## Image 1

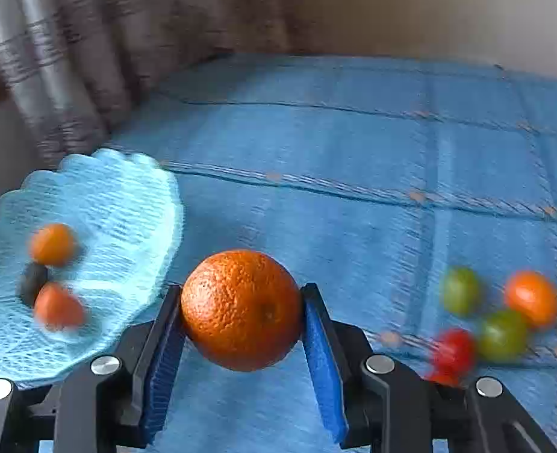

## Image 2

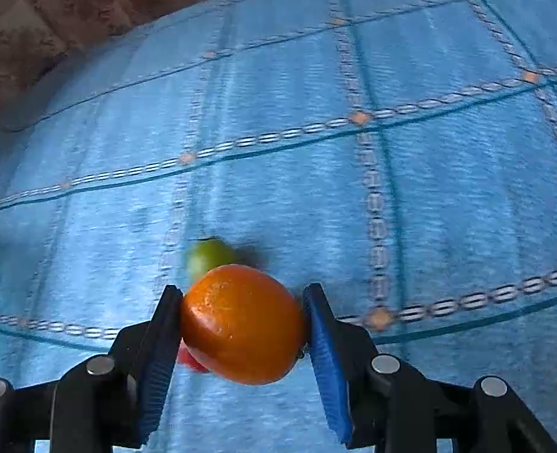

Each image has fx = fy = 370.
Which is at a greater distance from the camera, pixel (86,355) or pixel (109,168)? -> Looks like pixel (109,168).
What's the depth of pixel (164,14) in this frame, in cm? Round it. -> Looks like 93 cm.
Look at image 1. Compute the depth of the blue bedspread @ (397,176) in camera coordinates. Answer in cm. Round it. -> Close to 31 cm.
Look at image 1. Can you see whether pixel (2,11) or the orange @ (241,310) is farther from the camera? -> Pixel (2,11) lies farther out.
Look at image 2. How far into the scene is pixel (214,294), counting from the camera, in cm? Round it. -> Depth: 11 cm.
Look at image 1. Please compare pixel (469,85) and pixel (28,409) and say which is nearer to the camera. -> The nearer one is pixel (28,409).
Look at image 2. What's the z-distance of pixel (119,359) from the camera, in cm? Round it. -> Approximately 8 cm.
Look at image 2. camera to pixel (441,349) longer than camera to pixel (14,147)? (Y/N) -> N.
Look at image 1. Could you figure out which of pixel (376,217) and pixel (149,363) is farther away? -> Looks like pixel (376,217).
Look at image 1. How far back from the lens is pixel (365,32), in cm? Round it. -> Depth: 101 cm.
